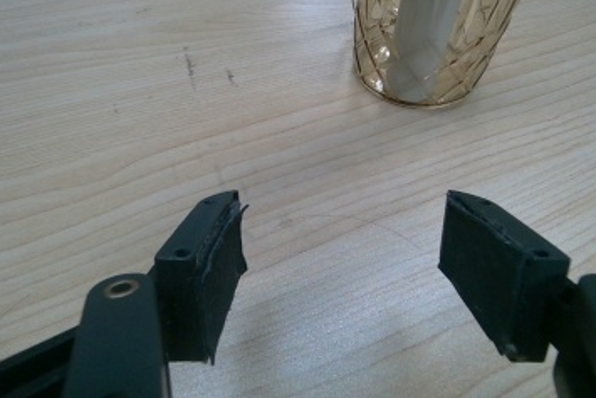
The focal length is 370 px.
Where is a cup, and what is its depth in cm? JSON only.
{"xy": [437, 46], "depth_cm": 16.4}
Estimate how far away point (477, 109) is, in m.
0.19
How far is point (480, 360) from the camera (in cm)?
12.1
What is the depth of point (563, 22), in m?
0.24
